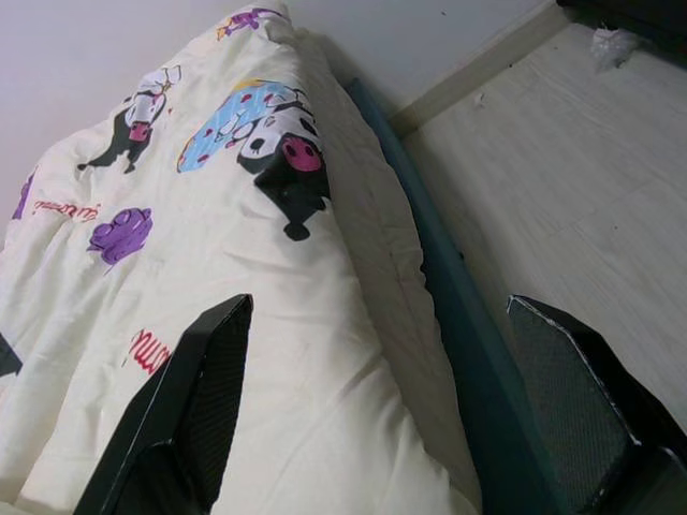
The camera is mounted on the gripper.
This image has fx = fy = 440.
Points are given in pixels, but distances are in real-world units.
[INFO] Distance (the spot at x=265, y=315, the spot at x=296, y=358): 4.2 centimetres.
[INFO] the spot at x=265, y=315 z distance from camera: 27.3 centimetres.
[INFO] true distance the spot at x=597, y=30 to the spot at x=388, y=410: 92.5 centimetres.
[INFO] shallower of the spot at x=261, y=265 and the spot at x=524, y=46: The spot at x=261, y=265.
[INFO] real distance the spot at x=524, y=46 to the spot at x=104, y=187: 84.8 centimetres.
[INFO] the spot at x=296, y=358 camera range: 24.3 centimetres.
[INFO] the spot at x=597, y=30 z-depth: 83.6 centimetres.
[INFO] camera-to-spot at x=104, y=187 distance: 68.5 centimetres.
